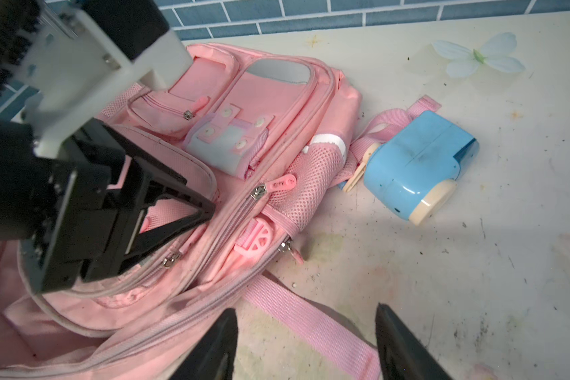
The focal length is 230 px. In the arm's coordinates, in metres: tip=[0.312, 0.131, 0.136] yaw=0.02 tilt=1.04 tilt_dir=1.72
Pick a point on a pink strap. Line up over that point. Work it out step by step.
Pink strap: pixel (309, 323)
Spot straight below the gripper: (331, 328)
Error right in the image: about -0.019 m
Error up in the image: about 0.003 m
Image right, in the arm's axes = (cos(yaw), sin(yaw)) = (cos(0.02), sin(0.02)) = (1.000, 0.020)
Image up, in the arm's axes = (-sin(yaw), cos(yaw)) = (-0.020, 1.000)
Move = error right * image right + error up * image up = -0.019 * (1.000, 0.020) + 0.003 * (-0.020, 1.000) = (-0.019, 0.003) m
New position = tip + move = (0.312, 0.131) + (-0.019, 0.003) = (0.293, 0.134) m
Length of the move = sqrt((-0.019)^2 + 0.003^2) = 0.019 m
Already lined up (within 0.02 m)? 0.019 < 0.02, so yes
